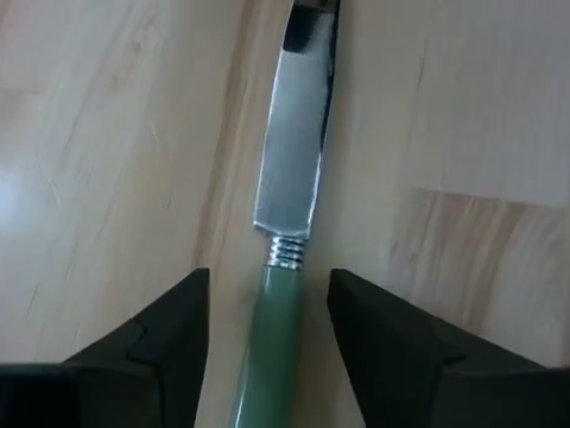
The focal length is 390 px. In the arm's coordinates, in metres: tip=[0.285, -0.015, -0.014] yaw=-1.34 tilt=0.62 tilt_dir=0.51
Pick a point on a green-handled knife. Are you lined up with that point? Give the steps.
Green-handled knife: pixel (301, 96)
Spot straight below the gripper: (272, 284)
Error right in the image ≈ 0.010 m
Error up in the image ≈ 0.052 m
Image right, in the arm's axes = (cos(yaw), sin(yaw)) = (cos(-1.34), sin(-1.34)) = (0.229, -0.973)
Image up, in the arm's axes = (-sin(yaw), cos(yaw)) = (0.973, 0.229)
Move = error right × image right + error up × image up = 0.010 × (0.229, -0.973) + 0.052 × (0.973, 0.229) = (0.053, 0.002) m
New position = tip + move = (0.285, -0.015) + (0.053, 0.002) = (0.338, -0.013) m
Length of the move = √(0.053² + 0.002²) = 0.053 m
Lined up (within 0.02 m)? 0.053 ≥ 0.02, so no
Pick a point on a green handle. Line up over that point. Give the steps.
Green handle: pixel (261, 410)
Spot straight below the gripper: (272, 284)
Error right in the image ≈ -0.002 m
Error up in the image ≈ -0.032 m
Image right, in the arm's axes = (cos(yaw), sin(yaw)) = (cos(-1.34), sin(-1.34)) = (0.229, -0.973)
Image up, in the arm's axes = (-sin(yaw), cos(yaw)) = (0.973, 0.229)
Move = error right × image right + error up × image up = -0.002 × (0.229, -0.973) + (-0.032) × (0.973, 0.229) = (-0.032, -0.005) m
New position = tip + move = (0.285, -0.015) + (-0.032, -0.005) = (0.253, -0.020) m
Length of the move = √((-0.032)² + (-0.005)²) = 0.032 m
Lined up before moving (within 0.02 m)? 0.032 ≥ 0.02, so no
